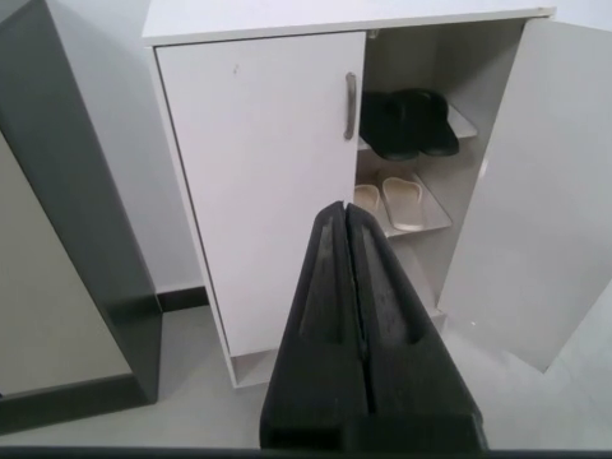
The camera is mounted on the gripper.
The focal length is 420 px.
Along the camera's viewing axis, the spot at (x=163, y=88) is 477 millimetres out.
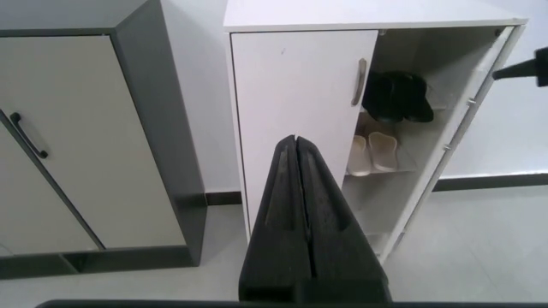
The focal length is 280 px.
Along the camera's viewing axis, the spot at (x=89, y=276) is 862 millimetres out.
